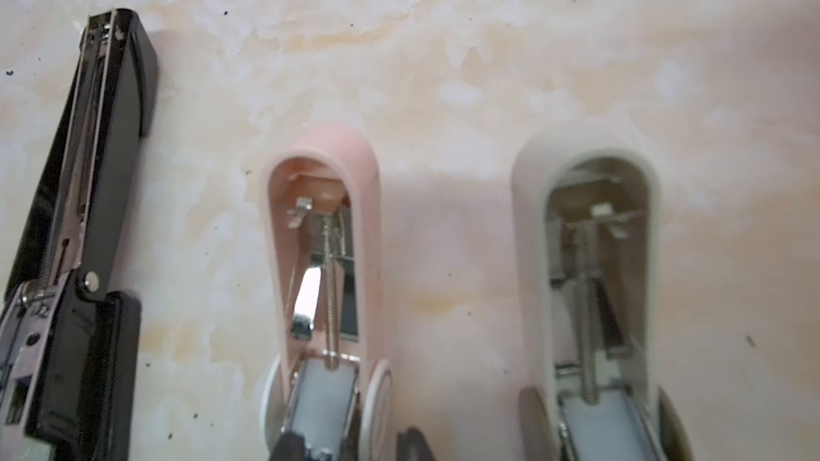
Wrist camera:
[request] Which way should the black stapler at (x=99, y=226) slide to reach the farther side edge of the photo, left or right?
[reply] right
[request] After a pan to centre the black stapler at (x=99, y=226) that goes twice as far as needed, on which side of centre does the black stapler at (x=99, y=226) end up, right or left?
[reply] right
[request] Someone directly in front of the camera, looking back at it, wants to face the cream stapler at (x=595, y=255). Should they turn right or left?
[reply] left
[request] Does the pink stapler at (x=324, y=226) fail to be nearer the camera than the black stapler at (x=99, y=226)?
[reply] no
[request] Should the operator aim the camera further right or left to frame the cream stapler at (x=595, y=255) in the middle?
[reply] right
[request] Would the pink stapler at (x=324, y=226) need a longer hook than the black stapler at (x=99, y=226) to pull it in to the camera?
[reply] no
